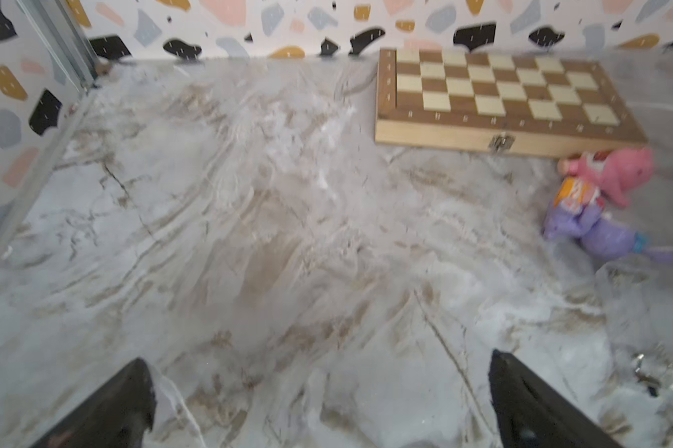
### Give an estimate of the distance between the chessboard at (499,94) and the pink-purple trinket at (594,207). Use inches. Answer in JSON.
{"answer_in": 5.3}

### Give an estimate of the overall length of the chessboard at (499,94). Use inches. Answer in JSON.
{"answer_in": 9.4}

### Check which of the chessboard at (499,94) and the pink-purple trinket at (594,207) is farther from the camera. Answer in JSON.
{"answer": "chessboard"}

